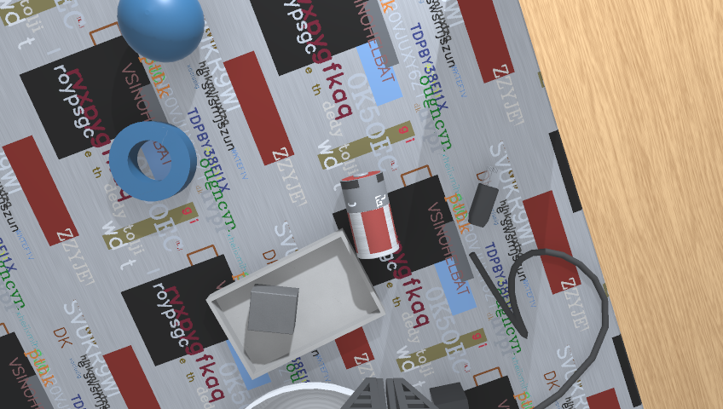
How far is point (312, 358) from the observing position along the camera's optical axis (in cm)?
44.8

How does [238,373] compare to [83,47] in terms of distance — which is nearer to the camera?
[83,47]

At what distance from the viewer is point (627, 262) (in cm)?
114.2

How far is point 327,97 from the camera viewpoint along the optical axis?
0.415 metres

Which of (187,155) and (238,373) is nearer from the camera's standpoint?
(187,155)

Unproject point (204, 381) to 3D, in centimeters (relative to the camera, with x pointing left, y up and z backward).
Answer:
(13.0, -14.6, -44.8)

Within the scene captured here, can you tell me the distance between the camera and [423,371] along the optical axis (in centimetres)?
45.3

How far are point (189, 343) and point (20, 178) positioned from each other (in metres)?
0.183

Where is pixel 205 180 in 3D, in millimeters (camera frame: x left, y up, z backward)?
(121, 19, -422)

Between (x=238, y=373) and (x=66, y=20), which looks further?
(x=238, y=373)

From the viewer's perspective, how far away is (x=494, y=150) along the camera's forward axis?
42.6cm

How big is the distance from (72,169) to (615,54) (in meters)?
1.013

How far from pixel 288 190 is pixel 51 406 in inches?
10.52

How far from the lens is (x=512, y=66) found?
0.416 m

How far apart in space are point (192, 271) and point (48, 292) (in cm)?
11.6

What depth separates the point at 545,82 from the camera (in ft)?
3.534

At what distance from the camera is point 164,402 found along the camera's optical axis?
0.450 m

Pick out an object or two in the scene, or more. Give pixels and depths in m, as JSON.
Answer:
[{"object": "block", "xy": [273, 308], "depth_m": 0.416}, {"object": "tray", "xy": [320, 308], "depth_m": 0.439}, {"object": "plug", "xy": [485, 197], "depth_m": 0.417}, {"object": "battery", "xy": [370, 215], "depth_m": 0.397}, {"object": "ball", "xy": [161, 27], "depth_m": 0.352}]
